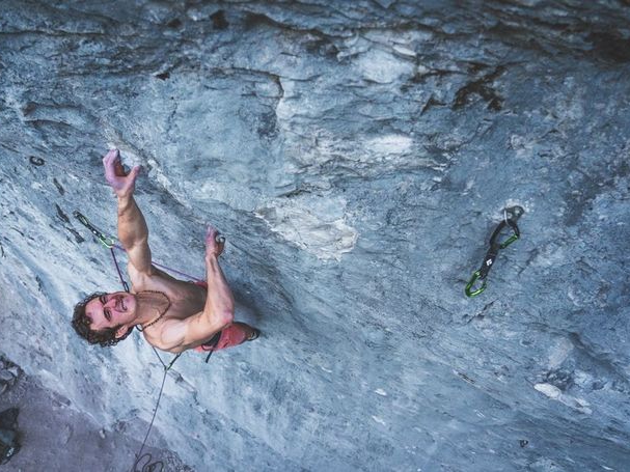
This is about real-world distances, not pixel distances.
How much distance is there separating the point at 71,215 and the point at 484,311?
2.49 metres

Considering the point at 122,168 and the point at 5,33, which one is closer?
the point at 5,33

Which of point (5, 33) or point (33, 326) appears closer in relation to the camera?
point (5, 33)

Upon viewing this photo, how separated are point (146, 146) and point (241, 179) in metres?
0.44

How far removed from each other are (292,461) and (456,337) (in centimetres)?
299

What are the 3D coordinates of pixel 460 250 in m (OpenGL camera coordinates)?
(0.59, -0.06, -1.91)

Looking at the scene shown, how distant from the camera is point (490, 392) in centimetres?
252

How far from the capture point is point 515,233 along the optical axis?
68.8 inches

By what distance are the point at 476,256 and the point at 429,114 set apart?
673 millimetres

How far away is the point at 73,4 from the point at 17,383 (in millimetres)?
6327

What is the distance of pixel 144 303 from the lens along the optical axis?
2640 millimetres

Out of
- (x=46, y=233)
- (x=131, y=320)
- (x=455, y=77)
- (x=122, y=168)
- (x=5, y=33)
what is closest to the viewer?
(x=455, y=77)

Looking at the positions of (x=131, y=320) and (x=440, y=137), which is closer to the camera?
(x=440, y=137)

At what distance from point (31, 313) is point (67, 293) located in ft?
4.22

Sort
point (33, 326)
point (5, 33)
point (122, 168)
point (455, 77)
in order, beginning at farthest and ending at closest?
1. point (33, 326)
2. point (122, 168)
3. point (5, 33)
4. point (455, 77)

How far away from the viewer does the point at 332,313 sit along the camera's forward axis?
2.54 metres

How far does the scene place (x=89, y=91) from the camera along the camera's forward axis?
72.8 inches

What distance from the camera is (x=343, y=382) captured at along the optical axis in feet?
10.5

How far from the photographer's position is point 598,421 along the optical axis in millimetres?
2279

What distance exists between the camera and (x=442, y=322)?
2.24 meters

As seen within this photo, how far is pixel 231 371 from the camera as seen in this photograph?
3960 mm

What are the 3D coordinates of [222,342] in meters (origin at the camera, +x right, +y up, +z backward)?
(-0.60, -0.69, -3.00)

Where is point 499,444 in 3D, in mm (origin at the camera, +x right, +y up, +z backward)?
(1143, -1291, -2905)
